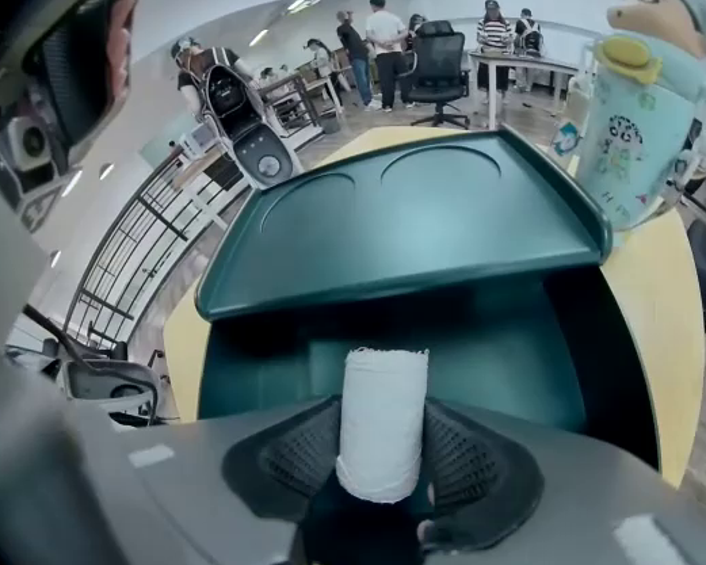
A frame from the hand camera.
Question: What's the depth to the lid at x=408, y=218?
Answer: 0.3 ft.

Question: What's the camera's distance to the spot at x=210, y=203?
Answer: 8.0 ft.

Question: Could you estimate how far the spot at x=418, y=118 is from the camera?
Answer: 6.9 ft.

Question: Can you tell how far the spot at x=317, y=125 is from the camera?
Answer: 9.1 ft.

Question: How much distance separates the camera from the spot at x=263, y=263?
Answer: 0.4 ft.

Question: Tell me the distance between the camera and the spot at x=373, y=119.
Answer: 8.2 ft.

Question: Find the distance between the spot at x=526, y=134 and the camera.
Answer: 4.4 ft.

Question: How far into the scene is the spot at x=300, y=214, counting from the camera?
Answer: 0.5 ft.

